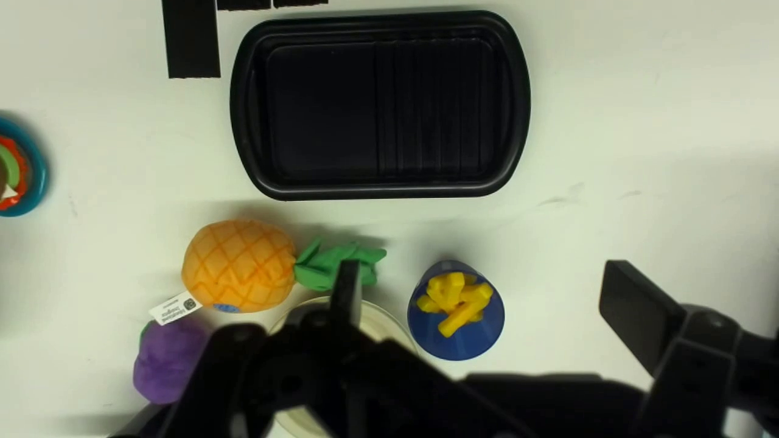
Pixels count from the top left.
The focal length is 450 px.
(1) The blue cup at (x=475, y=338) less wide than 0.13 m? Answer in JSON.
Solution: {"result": true}
